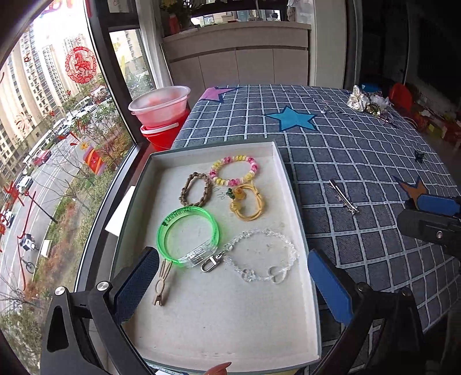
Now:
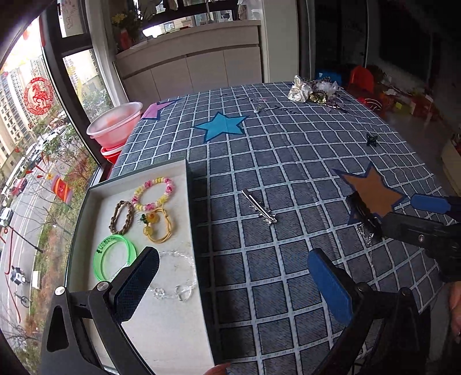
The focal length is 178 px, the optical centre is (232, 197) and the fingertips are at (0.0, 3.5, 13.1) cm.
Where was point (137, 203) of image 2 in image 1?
[217, 177]
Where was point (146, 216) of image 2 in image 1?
[233, 191]
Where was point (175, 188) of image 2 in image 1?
[260, 168]
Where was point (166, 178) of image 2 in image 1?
[250, 157]
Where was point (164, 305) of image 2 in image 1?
[254, 288]
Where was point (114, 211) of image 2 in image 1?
[185, 182]
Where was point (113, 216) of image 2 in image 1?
[184, 187]
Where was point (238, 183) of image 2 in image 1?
[322, 174]
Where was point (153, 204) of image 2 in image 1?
[237, 180]
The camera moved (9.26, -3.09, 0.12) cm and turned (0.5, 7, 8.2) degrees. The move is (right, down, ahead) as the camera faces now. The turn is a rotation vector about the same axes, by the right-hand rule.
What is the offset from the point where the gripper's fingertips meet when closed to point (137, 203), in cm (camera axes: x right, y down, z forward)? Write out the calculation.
Same point in image 1: (217, 177)
Lens distortion: too large to triangulate
Depth by eye ≈ 25.4 cm
Right of the camera ≈ -15.1 cm
Down from the camera ≈ 1.0 cm
From the fingertips = (right, down, depth) - fingertips = (-15.1, 1.0, 25.4) - (0.0, 3.5, 13.1) = (-15.1, -2.5, 12.3) cm
If I closed now, would that point be between the fingertips? no
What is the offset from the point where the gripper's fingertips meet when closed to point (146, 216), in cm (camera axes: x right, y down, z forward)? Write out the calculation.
Same point in image 1: (233, 191)
Lens distortion: too large to triangulate
Depth by eye ≈ 22.7 cm
Right of the camera ≈ -12.0 cm
Down from the camera ≈ 2.7 cm
From the fingertips = (right, down, depth) - fingertips = (-12.0, 2.7, 22.7) - (0.0, 3.5, 13.1) = (-12.0, -0.8, 9.6) cm
If I closed now, would that point be between the fingertips? no
